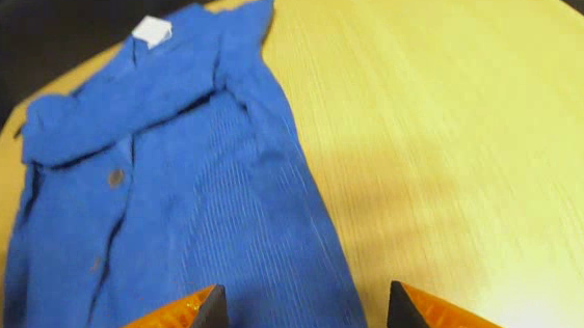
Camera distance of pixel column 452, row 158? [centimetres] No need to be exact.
The camera is 22cm from pixel column 452, row 158.
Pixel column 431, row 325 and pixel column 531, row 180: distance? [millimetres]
Just about 158mm.
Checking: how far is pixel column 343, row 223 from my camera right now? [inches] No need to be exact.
About 9in from the camera.
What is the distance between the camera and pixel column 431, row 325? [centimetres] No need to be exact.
Maybe 10cm.
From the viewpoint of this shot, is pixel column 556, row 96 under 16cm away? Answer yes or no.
No
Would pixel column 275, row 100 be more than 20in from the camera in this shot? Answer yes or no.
No
